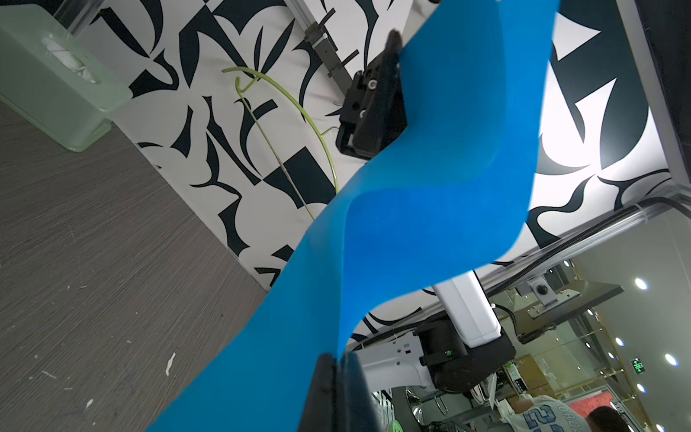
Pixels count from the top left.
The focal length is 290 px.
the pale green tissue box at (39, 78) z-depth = 16.6 in
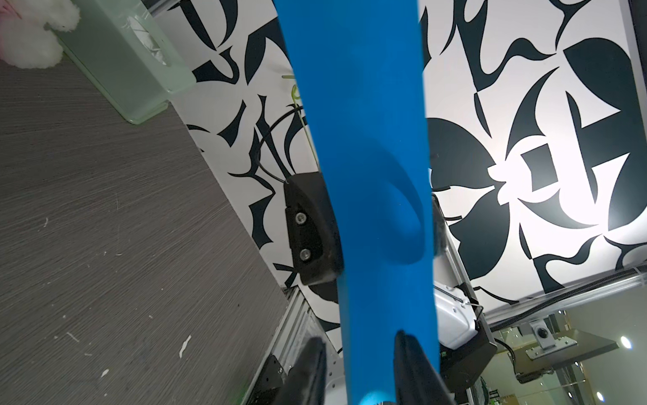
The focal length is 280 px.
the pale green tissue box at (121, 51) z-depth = 19.9 in
